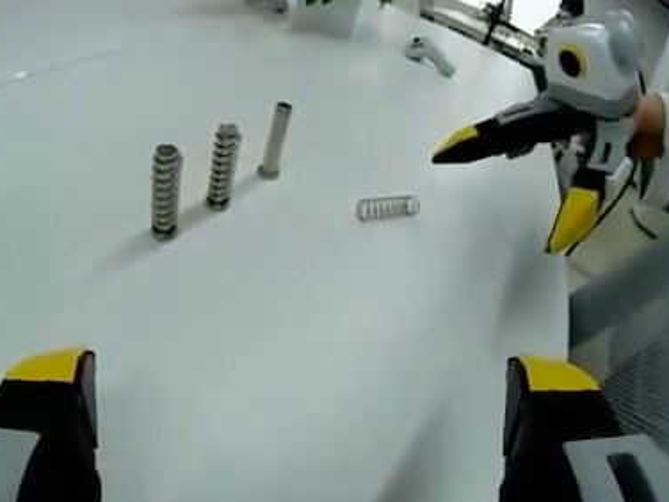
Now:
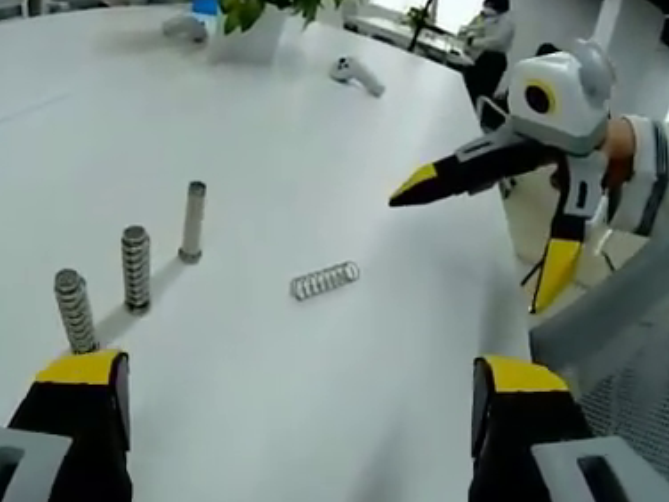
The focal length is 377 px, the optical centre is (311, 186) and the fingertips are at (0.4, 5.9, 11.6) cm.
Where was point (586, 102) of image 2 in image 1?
[615, 69]
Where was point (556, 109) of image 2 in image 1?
[586, 74]
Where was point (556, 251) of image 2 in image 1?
[574, 199]
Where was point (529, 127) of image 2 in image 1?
[563, 92]
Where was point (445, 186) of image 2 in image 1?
[486, 147]
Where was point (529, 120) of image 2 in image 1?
[563, 84]
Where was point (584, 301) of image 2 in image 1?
[621, 268]
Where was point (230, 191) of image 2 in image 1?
[304, 136]
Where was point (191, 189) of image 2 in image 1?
[277, 109]
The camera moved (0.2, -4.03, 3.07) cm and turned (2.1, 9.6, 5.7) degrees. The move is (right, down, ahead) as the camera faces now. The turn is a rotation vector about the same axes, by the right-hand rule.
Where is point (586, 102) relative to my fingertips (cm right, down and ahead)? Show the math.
In image 1: (615, 69)
Lens distortion: too large to triangulate
Depth by eye ≈ 20.5 cm
Right of the camera ≈ 19.0 cm
Down from the camera ≈ -5.8 cm
From the fingertips = (right, down, depth) - fingertips = (19.0, -5.8, 20.5) - (0.4, 5.9, 11.6) = (18.6, -11.7, 8.9) cm
Between the fingers? no
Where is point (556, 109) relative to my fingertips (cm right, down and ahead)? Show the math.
In image 1: (586, 74)
Lens distortion: too large to triangulate
Depth by eye ≈ 22.4 cm
Right of the camera ≈ 17.4 cm
Down from the camera ≈ -5.5 cm
From the fingertips = (right, down, depth) - fingertips = (17.4, -5.5, 22.4) - (0.4, 5.9, 11.6) = (17.0, -11.4, 10.8) cm
Between the fingers? no
